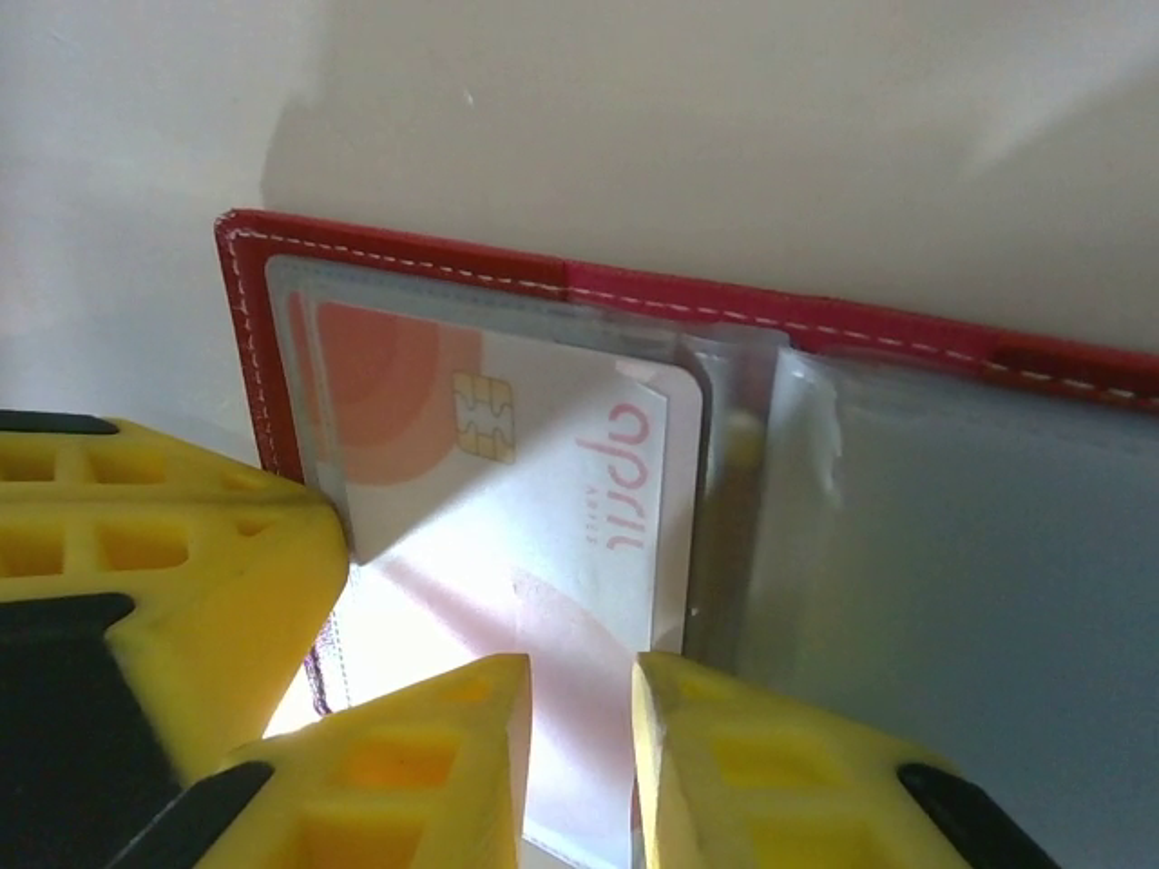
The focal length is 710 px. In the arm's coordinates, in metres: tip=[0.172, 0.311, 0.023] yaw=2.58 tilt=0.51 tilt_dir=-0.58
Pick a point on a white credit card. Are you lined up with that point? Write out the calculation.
White credit card: at (517, 469)
Spot straight below the gripper: (608, 658)
Error right in the picture ≈ -0.014 m
Error up in the picture ≈ 0.026 m
Picture right, in the arm's axes = (cos(yaw), sin(yaw)) = (cos(2.58), sin(2.58)) = (-0.846, 0.533)
Picture up, in the arm's axes = (-sin(yaw), cos(yaw)) = (-0.533, -0.846)
Move = error right · picture right + error up · picture up = -0.014 · (-0.846, 0.533) + 0.026 · (-0.533, -0.846) = (-0.002, -0.029) m
New position = tip + move = (0.172, 0.311) + (-0.002, -0.029) = (0.170, 0.282) m
Length of the move = √((-0.002)² + (-0.029)²) = 0.029 m
Lined up (within 0.02 m)? 0.029 ≥ 0.02, so no
